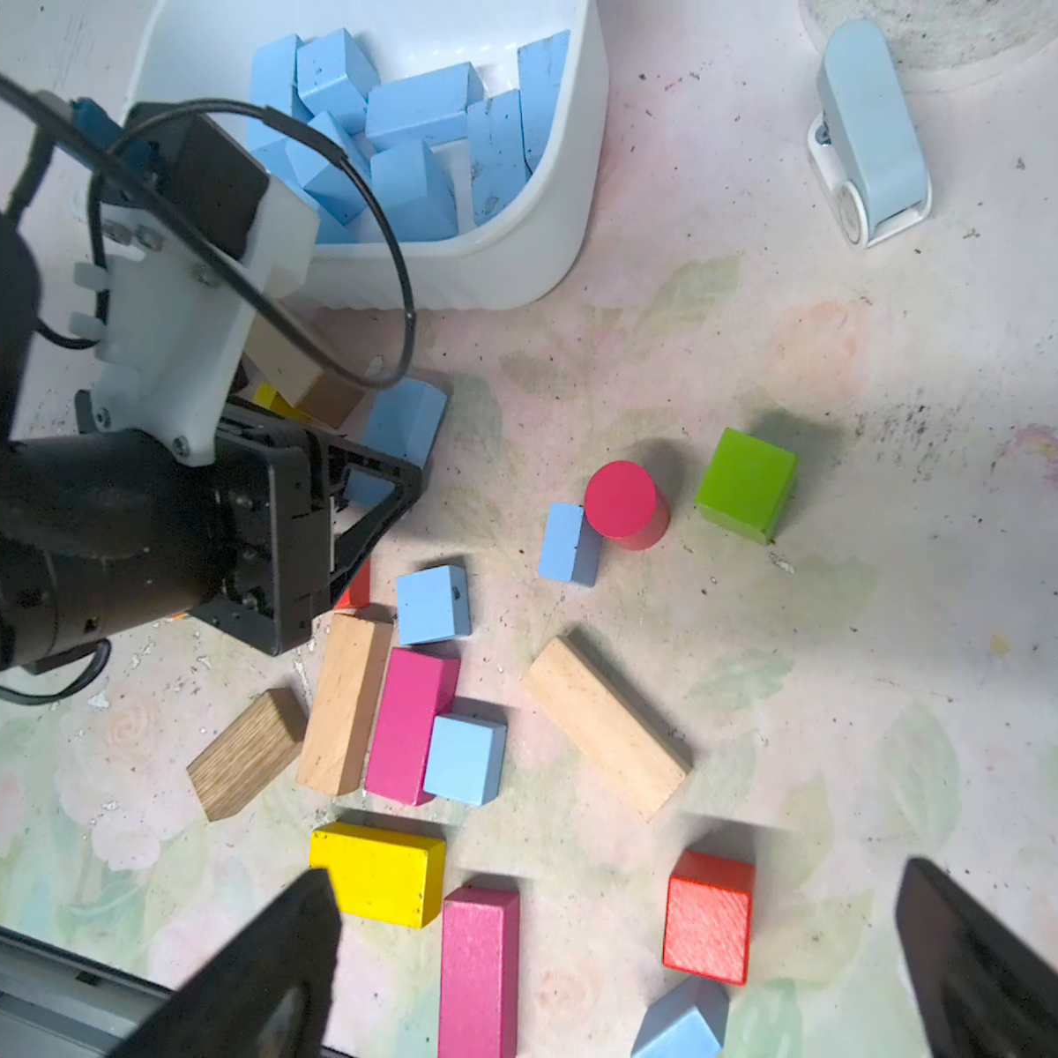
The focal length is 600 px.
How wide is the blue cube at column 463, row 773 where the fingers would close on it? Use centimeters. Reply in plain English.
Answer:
The estimated width of the blue cube at column 463, row 773 is 3.2 cm.
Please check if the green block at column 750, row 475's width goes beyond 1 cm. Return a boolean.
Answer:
true
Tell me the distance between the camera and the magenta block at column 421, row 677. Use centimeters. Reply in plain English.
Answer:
The magenta block at column 421, row 677 is at a depth of 26.3 cm.
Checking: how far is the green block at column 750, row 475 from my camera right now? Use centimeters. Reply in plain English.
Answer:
The distance from the camera to the green block at column 750, row 475 is 22.2 cm.
